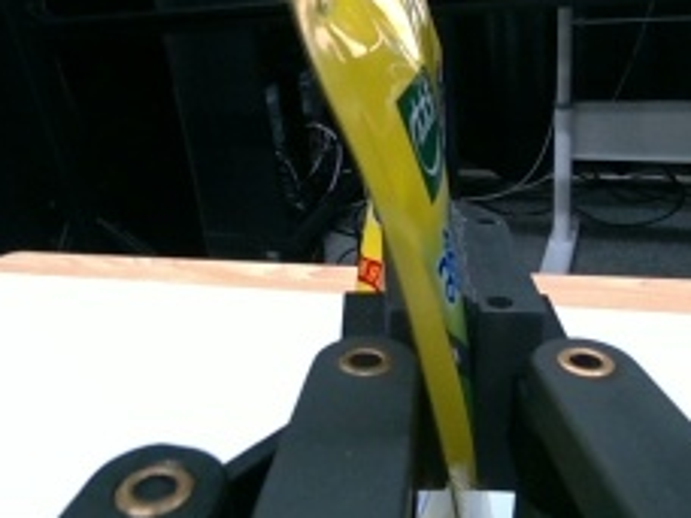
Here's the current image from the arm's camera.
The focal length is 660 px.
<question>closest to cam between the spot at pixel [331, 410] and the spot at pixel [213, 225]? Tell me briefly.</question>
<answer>Should be the spot at pixel [331, 410].</answer>
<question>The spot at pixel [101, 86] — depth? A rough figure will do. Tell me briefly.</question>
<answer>About 1.4m from the camera.</answer>
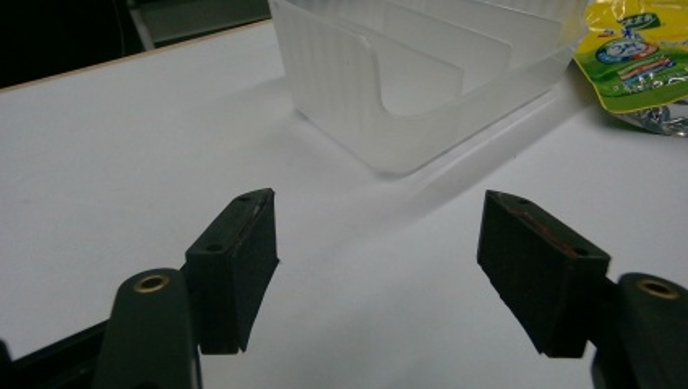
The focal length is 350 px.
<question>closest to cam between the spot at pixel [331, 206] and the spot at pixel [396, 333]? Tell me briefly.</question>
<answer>Should be the spot at pixel [396, 333].</answer>
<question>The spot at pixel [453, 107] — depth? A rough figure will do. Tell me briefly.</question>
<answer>About 0.2m from the camera.</answer>
